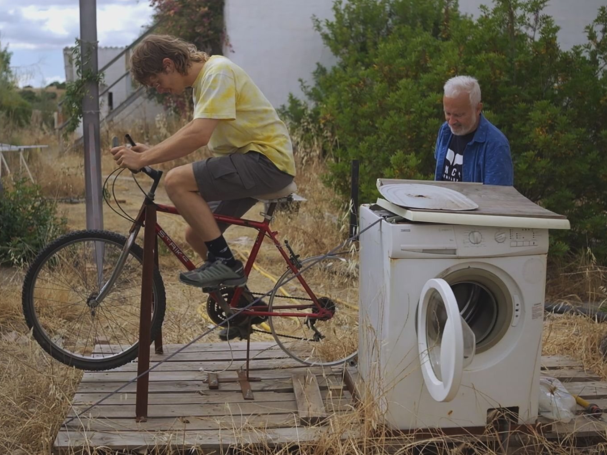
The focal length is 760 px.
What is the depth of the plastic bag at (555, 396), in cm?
323.4
